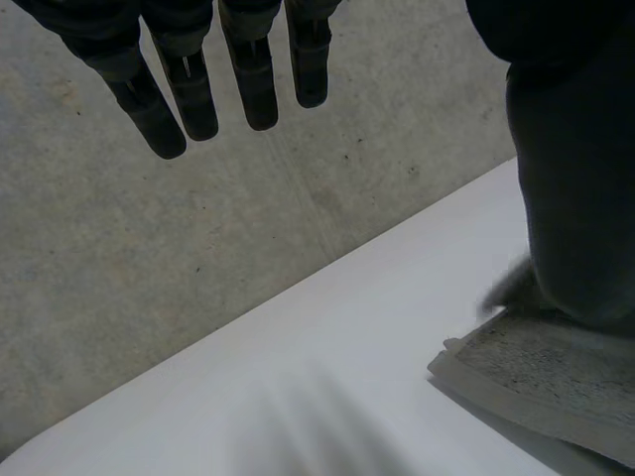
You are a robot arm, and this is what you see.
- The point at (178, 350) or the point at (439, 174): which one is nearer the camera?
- The point at (178, 350).
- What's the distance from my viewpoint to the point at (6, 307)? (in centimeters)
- Around 52.8 centimetres.
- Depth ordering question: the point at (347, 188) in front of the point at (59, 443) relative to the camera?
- No.
